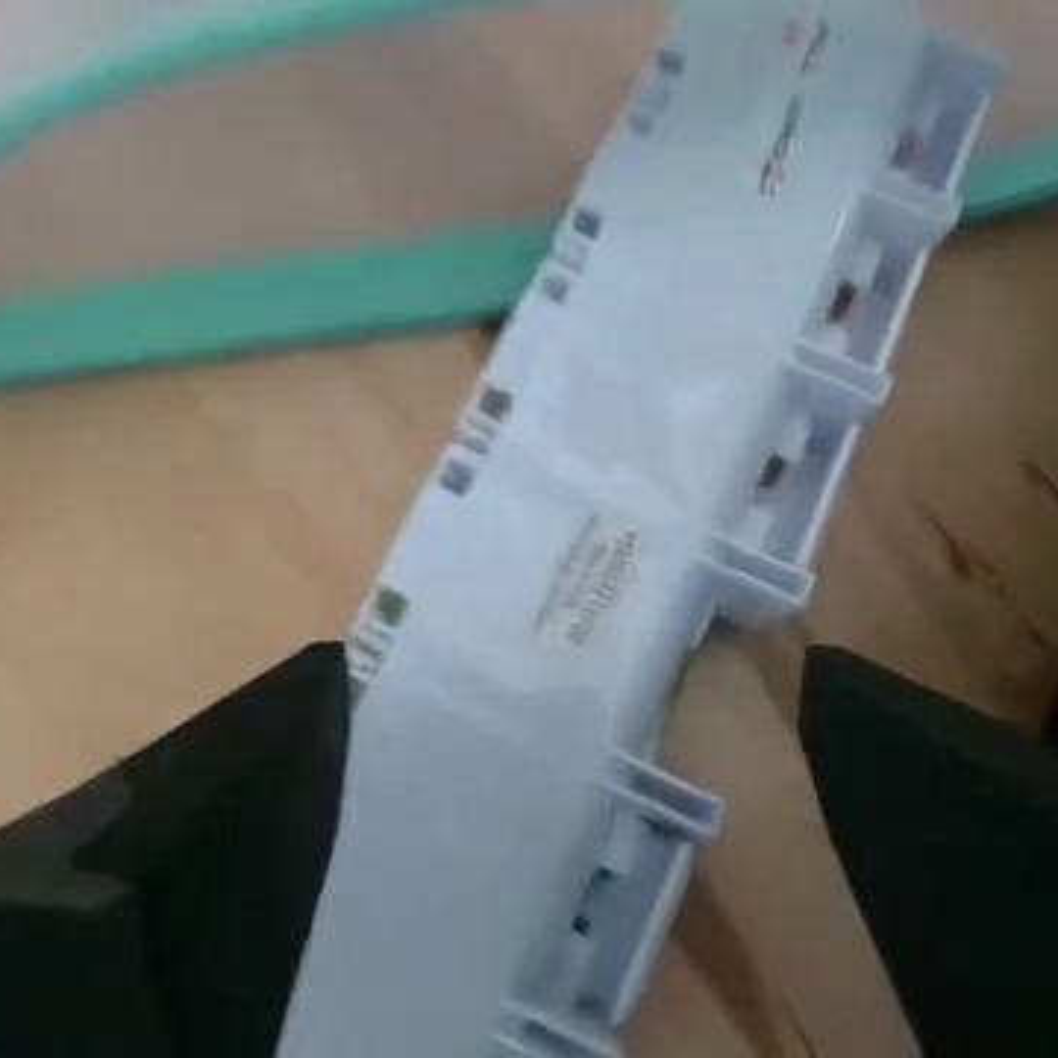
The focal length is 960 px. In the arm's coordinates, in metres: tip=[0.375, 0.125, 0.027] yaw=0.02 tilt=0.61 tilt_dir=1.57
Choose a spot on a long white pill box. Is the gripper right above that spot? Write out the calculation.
Long white pill box: pixel (648, 501)
Going straight down, the gripper lands at: (577, 703)
Error right in the picture ≈ 0.010 m
Error up in the picture ≈ 0.027 m
Picture right, in the arm's axes = (cos(yaw), sin(yaw)) = (cos(0.02), sin(0.02)) = (1.000, 0.020)
Picture up, in the arm's axes = (-sin(yaw), cos(yaw)) = (-0.020, 1.000)
Move = error right · picture right + error up · picture up = 0.010 · (1.000, 0.020) + 0.027 · (-0.020, 1.000) = (0.009, 0.027) m
Goal = tip + move = (0.375, 0.125) + (0.009, 0.027) = (0.384, 0.152) m
Length of the move = √(0.009² + 0.027²) = 0.028 m
Lined up (within 0.02 m)? 0.028 ≥ 0.02, so no
